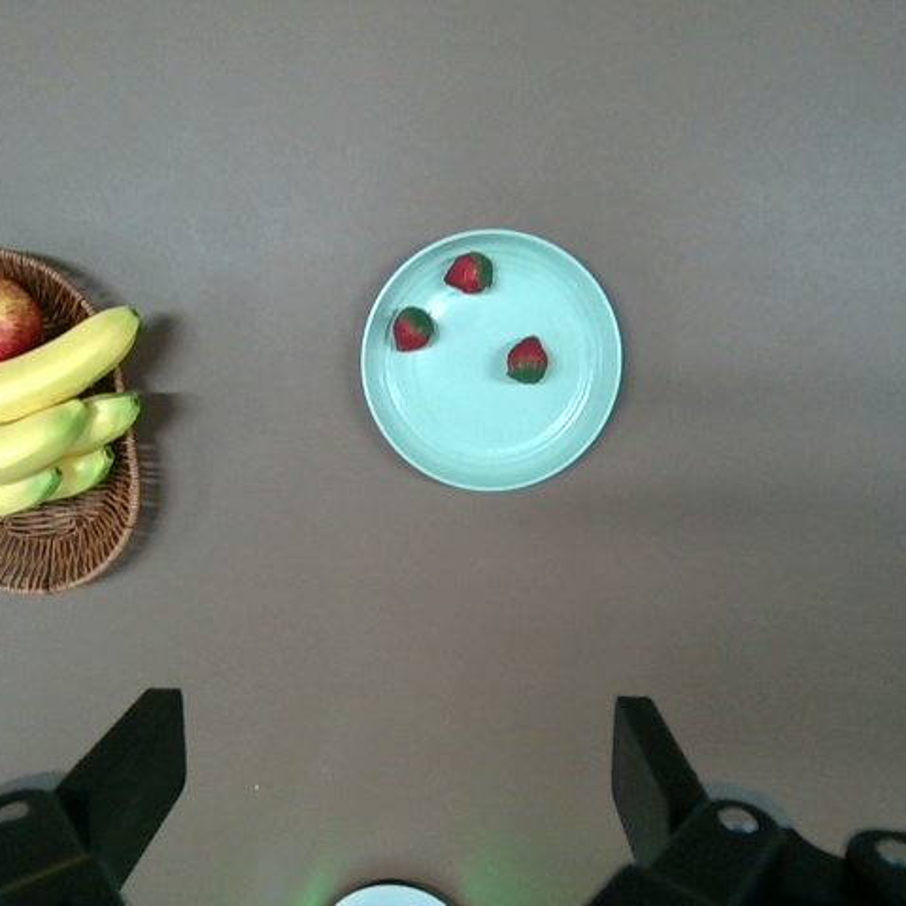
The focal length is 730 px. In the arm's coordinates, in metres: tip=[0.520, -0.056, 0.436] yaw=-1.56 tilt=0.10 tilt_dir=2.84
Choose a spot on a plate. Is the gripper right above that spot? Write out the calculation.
Plate: at (474, 429)
Spot straight below the gripper: (449, 440)
Gap right in the image ~ 0.021 m
Gap up in the image ~ 0.009 m
Image right, in the arm's axes = (cos(yaw), sin(yaw)) = (cos(-1.56), sin(-1.56)) = (0.011, -1.000)
Image up, in the arm's axes = (-sin(yaw), cos(yaw)) = (1.000, 0.011)
Move = gap right * image right + gap up * image up = 0.021 * (0.011, -1.000) + 0.009 * (1.000, 0.011) = (0.009, -0.021) m
Target = tip + move = (0.520, -0.056) + (0.009, -0.021) = (0.529, -0.077) m
Length of the move = sqrt(0.009**2 + (-0.021)**2) = 0.023 m
Lined up (within 0.02 m)? 0.023 >= 0.02, so no
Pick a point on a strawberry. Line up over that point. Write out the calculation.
Strawberry: at (470, 272)
Spot straight below the gripper: (449, 440)
Gap right in the image ~ 0.019 m
Gap up in the image ~ 0.129 m
Image right, in the arm's axes = (cos(yaw), sin(yaw)) = (cos(-1.56), sin(-1.56)) = (0.011, -1.000)
Image up, in the arm's axes = (-sin(yaw), cos(yaw)) = (1.000, 0.011)
Move = gap right * image right + gap up * image up = 0.019 * (0.011, -1.000) + 0.129 * (1.000, 0.011) = (0.129, -0.018) m
Target = tip + move = (0.520, -0.056) + (0.129, -0.018) = (0.649, -0.074) m
Length of the move = sqrt(0.129**2 + (-0.018)**2) = 0.130 m
Lined up before moving (within 0.02 m)? 0.130 >= 0.02, so no
